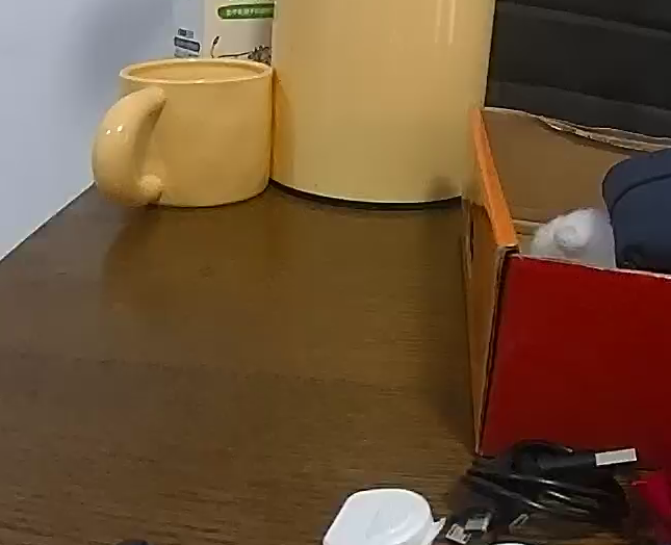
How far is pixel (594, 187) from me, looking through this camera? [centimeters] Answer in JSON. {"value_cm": 42.7}
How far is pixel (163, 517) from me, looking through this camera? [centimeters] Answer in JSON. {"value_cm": 21.2}
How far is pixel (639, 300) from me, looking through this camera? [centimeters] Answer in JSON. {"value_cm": 20.9}
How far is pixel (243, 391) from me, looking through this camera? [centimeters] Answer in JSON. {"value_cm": 27.6}
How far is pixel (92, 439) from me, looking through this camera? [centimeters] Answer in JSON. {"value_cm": 24.5}
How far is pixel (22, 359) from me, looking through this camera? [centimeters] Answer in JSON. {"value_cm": 29.1}
